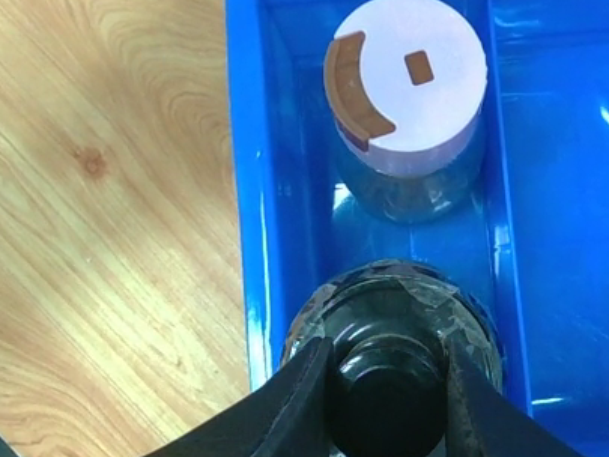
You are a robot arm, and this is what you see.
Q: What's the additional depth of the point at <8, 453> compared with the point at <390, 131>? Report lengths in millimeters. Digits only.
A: 133
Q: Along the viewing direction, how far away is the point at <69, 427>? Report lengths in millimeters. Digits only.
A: 306
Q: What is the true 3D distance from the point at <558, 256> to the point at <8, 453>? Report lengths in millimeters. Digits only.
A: 268
